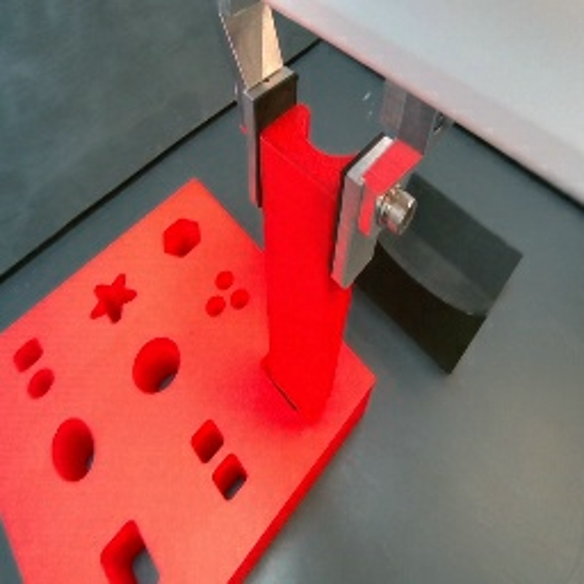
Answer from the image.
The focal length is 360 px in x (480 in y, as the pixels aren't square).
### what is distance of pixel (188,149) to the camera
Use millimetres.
Somewhere near 445 millimetres.

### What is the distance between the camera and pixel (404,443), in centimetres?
Roughly 28.6 centimetres.

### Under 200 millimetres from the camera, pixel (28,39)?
No.

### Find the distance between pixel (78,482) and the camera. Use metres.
Looks like 0.232 metres.

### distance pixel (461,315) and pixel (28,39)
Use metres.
It's about 0.452 metres.

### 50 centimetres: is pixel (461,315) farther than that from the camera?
No.

